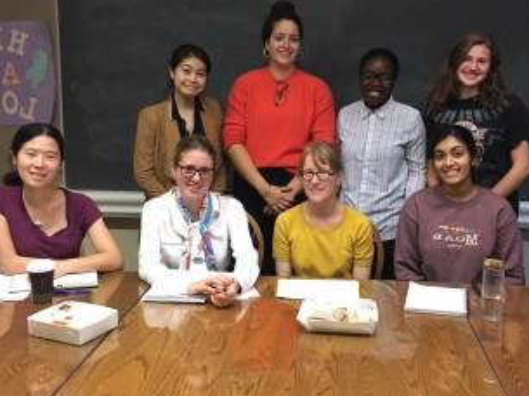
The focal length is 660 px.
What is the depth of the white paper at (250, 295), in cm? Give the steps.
Edges: (236, 299), (259, 291)
True span ≈ 7.4 cm
Span in pixels = sqrt((259 - 236)^2 + (299 - 291)^2) = 24 px
Distance = focal length * true span / span in pixels = 660 * 7.4 / 24 = 203.5 cm
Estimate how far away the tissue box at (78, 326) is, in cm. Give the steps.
Edges: (30, 315), (114, 328)
True span ≈ 22.1 cm
Span in pixels = sqrt((114 - 30)^2 + (328 - 315)^2) = 85 px
Distance = focal length * true span / span in pixels = 660 * 22.1 / 85 = 171.6 cm
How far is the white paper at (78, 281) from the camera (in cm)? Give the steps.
Edges: (53, 282), (98, 279)
True span ≈ 14.8 cm
Span in pixels = sqrt((98 - 53)^2 + (282 - 279)^2) = 45 px
Distance = focal length * true span / span in pixels = 660 * 14.8 / 45 = 217.1 cm
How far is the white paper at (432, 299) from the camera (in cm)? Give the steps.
Edges: (405, 297), (468, 305)
True span ≈ 19.3 cm
Span in pixels = sqrt((468 - 405)^2 + (305 - 297)^2) = 64 px
Distance = focal length * true span / span in pixels = 660 * 19.3 / 64 = 199.0 cm
